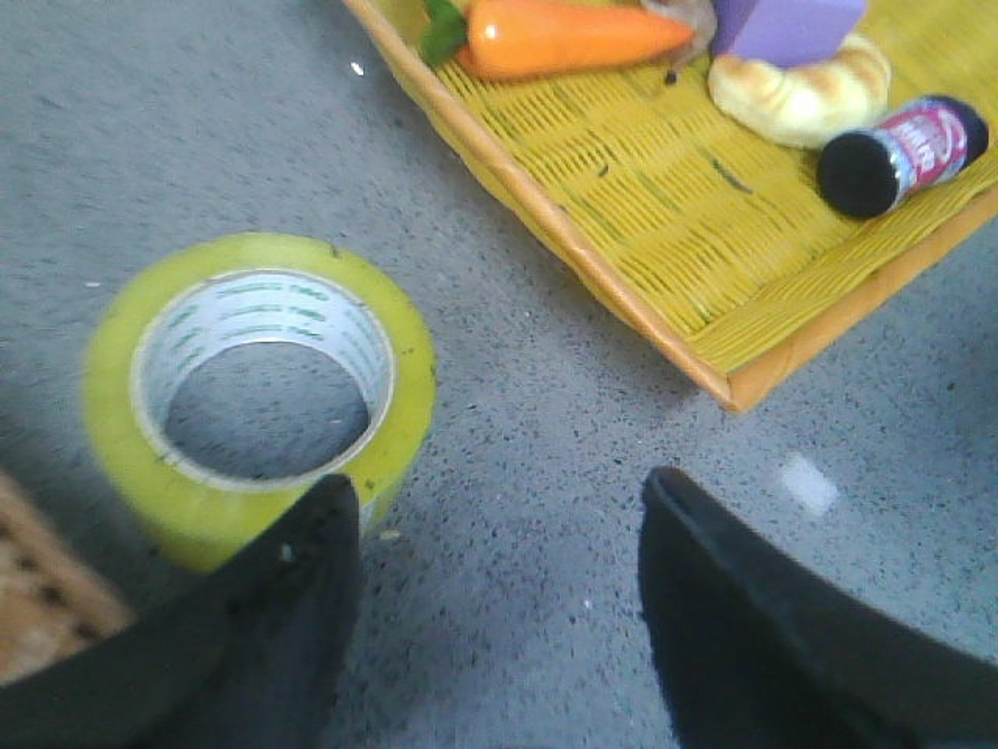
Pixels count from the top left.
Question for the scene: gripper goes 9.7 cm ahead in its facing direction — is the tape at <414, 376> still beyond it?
Yes
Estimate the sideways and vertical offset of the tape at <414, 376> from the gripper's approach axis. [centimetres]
Left: 2.8 cm, down: 3.5 cm
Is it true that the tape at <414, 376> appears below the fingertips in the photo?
No
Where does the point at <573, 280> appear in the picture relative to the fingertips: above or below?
Above
